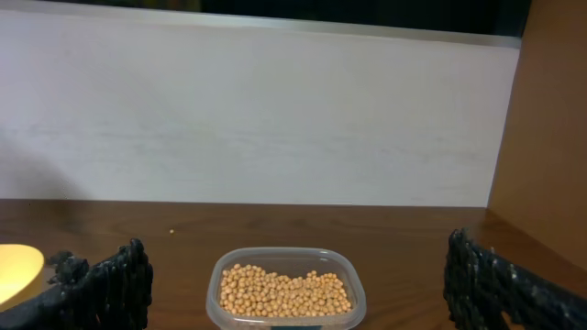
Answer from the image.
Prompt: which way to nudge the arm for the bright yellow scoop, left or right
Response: Left.

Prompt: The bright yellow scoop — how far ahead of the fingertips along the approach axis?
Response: 0.170 m.

